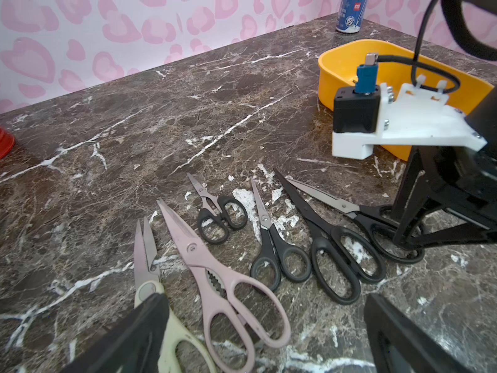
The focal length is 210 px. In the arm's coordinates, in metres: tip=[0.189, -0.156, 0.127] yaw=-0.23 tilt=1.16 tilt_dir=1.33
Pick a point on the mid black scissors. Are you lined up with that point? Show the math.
Mid black scissors: at (270, 239)
Spot straight below the gripper: (263, 334)
Offset right in the image: about 0.007 m
Offset up in the image: about 0.084 m
Image right, in the arm's axes = (cos(yaw), sin(yaw)) = (cos(-0.23), sin(-0.23)) = (0.974, -0.228)
Image up, in the arm's axes = (-sin(yaw), cos(yaw)) = (0.228, 0.974)
Move = offset right * image right + offset up * image up = 0.007 * (0.974, -0.228) + 0.084 * (0.228, 0.974) = (0.026, 0.080) m
Target = tip + move = (0.189, -0.156) + (0.026, 0.080) = (0.215, -0.076) m
Distance to move = sqrt(0.026^2 + 0.080^2) = 0.084 m
Lined up (within 0.02 m)? 0.084 >= 0.02, so no
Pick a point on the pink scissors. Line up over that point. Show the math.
Pink scissors: at (199, 258)
Spot straight below the gripper: (263, 334)
Offset right in the image: about -0.067 m
Offset up in the image: about 0.063 m
Image right, in the arm's axes = (cos(yaw), sin(yaw)) = (cos(-0.23), sin(-0.23)) = (0.974, -0.228)
Image up, in the arm's axes = (-sin(yaw), cos(yaw)) = (0.228, 0.974)
Move = offset right * image right + offset up * image up = -0.067 * (0.974, -0.228) + 0.063 * (0.228, 0.974) = (-0.051, 0.077) m
Target = tip + move = (0.189, -0.156) + (-0.051, 0.077) = (0.138, -0.079) m
Distance to move = sqrt((-0.051)^2 + 0.077^2) = 0.092 m
Lined up before moving (within 0.02 m)? 0.092 >= 0.02, so no
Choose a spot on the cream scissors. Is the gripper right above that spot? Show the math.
Cream scissors: at (147, 258)
Spot straight below the gripper: (263, 334)
Offset right in the image: about -0.125 m
Offset up in the image: about 0.066 m
Image right, in the arm's axes = (cos(yaw), sin(yaw)) = (cos(-0.23), sin(-0.23)) = (0.974, -0.228)
Image up, in the arm's axes = (-sin(yaw), cos(yaw)) = (0.228, 0.974)
Move = offset right * image right + offset up * image up = -0.125 * (0.974, -0.228) + 0.066 * (0.228, 0.974) = (-0.107, 0.093) m
Target = tip + move = (0.189, -0.156) + (-0.107, 0.093) = (0.082, -0.063) m
Distance to move = sqrt((-0.107)^2 + 0.093^2) = 0.142 m
Lined up (within 0.02 m)? 0.142 >= 0.02, so no
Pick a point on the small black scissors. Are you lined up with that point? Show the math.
Small black scissors: at (219, 213)
Spot straight below the gripper: (263, 334)
Offset right in the image: about -0.056 m
Offset up in the image: about 0.121 m
Image right, in the arm's axes = (cos(yaw), sin(yaw)) = (cos(-0.23), sin(-0.23)) = (0.974, -0.228)
Image up, in the arm's axes = (-sin(yaw), cos(yaw)) = (0.228, 0.974)
Move = offset right * image right + offset up * image up = -0.056 * (0.974, -0.228) + 0.121 * (0.228, 0.974) = (-0.027, 0.131) m
Target = tip + move = (0.189, -0.156) + (-0.027, 0.131) = (0.162, -0.025) m
Distance to move = sqrt((-0.027)^2 + 0.131^2) = 0.134 m
Lined up (within 0.02 m)? 0.134 >= 0.02, so no
